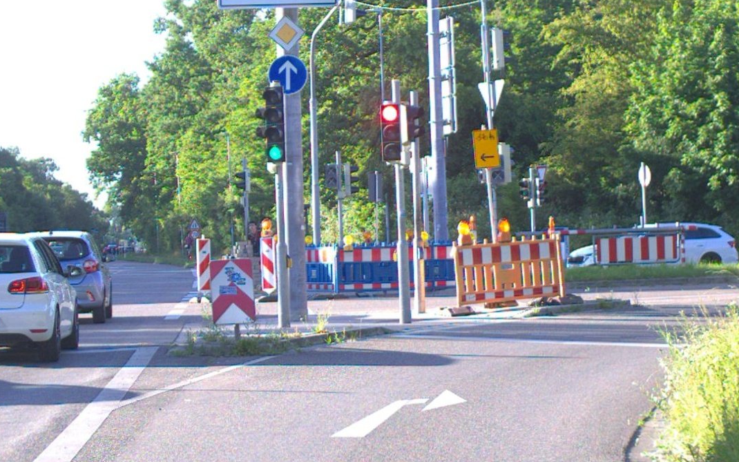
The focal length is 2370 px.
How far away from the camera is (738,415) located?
15.1 metres

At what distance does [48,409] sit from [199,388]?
274 centimetres

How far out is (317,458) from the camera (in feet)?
53.0

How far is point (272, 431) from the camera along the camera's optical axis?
18.1m

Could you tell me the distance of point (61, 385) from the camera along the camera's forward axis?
2306 centimetres

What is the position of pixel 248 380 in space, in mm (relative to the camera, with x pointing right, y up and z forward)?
(-1209, -1486, 23593)

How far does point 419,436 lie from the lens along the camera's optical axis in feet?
58.2

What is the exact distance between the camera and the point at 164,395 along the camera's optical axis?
21949 mm

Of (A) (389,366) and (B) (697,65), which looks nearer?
(A) (389,366)

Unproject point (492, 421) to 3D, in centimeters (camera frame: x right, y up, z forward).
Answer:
(97, -151, 1884)

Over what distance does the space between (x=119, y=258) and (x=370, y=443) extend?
20.8 metres

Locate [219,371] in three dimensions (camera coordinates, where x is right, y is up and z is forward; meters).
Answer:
(-1.58, -1.47, 24.85)

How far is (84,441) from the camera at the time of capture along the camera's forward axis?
17.4 metres

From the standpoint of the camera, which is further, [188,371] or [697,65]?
[697,65]

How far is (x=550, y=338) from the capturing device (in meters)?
30.3

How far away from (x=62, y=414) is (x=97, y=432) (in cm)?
158

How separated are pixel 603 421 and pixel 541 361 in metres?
7.27

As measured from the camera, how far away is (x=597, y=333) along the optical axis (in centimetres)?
3140

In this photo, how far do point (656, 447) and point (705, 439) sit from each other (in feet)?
4.33

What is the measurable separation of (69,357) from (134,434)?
8809 mm
